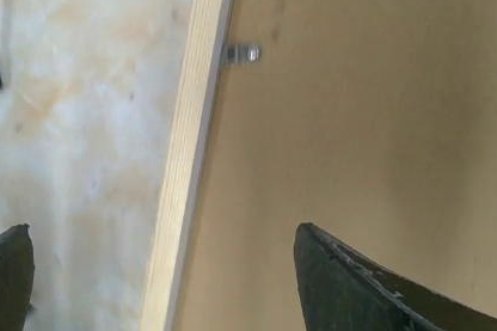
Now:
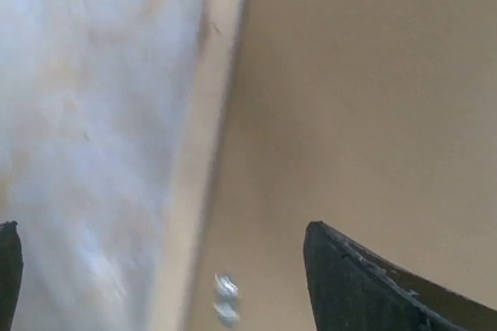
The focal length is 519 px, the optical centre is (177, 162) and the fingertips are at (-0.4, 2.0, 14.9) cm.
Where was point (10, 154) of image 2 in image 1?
[70, 75]
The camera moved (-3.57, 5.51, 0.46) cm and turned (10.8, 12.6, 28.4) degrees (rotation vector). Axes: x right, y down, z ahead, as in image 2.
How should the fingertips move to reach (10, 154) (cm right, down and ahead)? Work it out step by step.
In image 1: (70, 75)
Lens distortion: small
Corrected for the turn = (70, 75) rotated by (-10.8, -12.6, -28.4) degrees = (-59, 262)
Parallax in y = 262 − 154 = 108 px
Pixels from centre = 262 − 162 = 100 px
Depth = (focal length × move down − pixels from centre × move ahead) ÷ parallax = (519 × 5.51 − 100 × 0.46) ÷ 108 = (2859.69 − 46) ÷ 108 = 2813.69 ÷ 108 = 26.1 cm
Right of the camera = (x − centre x) × depth ÷ focal length = (10 − 177) × 26.1 ÷ 519 = -8.4 cm
Down from the camera = (y − centre y) × depth ÷ focal length = (154 − 162) × 26.1 ÷ 519 = -0.4 cm
Offset = (right, down, depth) − fingertips = (-8.4, -0.4, 26.1) − (-0.4, 2.0, 14.9) = (-8.0, -2.4, 11.2) cm
Between the fingers? no
